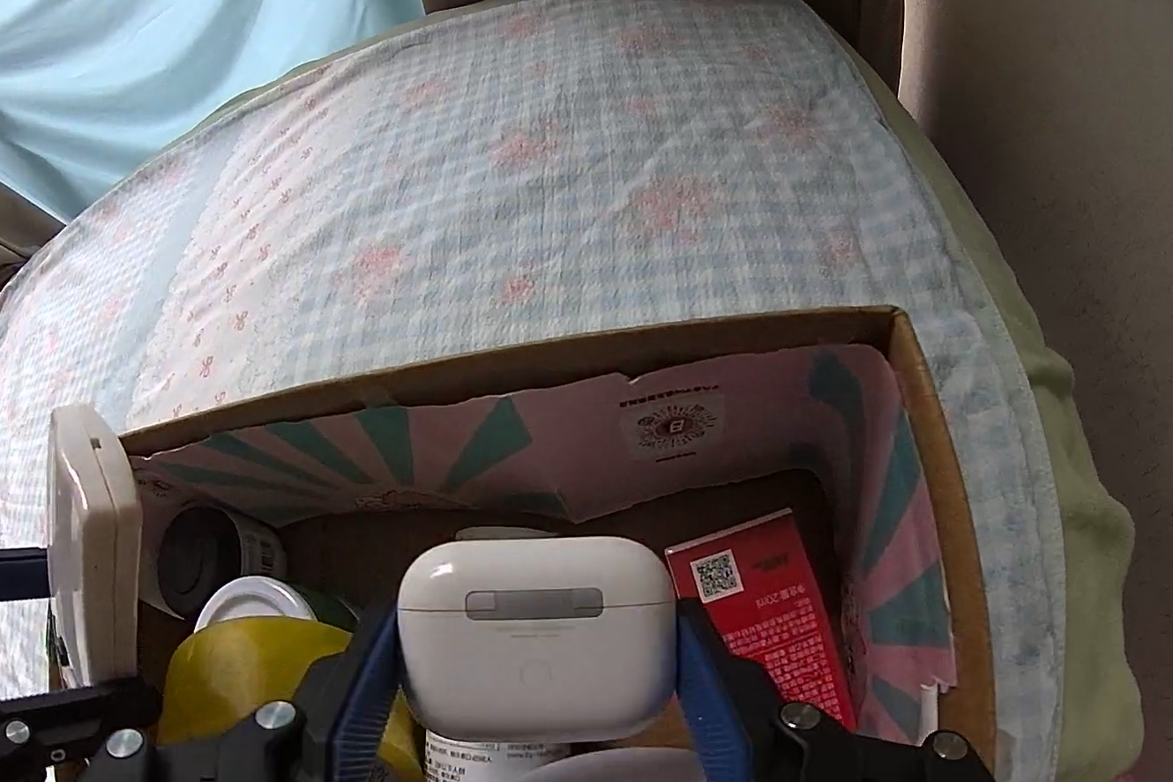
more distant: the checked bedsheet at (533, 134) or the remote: the checked bedsheet
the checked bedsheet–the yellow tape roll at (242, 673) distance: 330 mm
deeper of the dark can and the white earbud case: the dark can
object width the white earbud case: 55 mm
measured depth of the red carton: 140 mm
